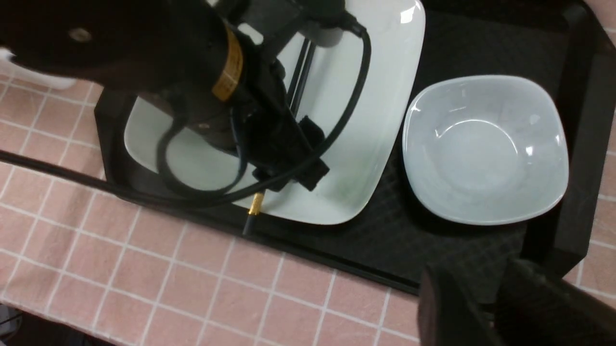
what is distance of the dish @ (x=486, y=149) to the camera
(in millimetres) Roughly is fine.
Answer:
About 391 millimeters.
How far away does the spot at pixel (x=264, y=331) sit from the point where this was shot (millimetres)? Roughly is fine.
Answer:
About 388 millimeters.
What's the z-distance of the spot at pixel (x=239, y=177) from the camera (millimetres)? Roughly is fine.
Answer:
About 309 millimeters.
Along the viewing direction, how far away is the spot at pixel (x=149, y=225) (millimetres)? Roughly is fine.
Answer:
About 416 millimeters.
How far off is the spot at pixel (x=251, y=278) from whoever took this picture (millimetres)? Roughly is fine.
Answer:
About 397 millimeters.
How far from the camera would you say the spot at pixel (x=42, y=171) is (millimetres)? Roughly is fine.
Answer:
About 430 millimeters.
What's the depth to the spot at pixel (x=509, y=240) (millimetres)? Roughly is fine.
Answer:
About 378 millimeters.
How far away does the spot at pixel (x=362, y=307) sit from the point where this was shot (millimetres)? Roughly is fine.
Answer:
About 384 millimeters.
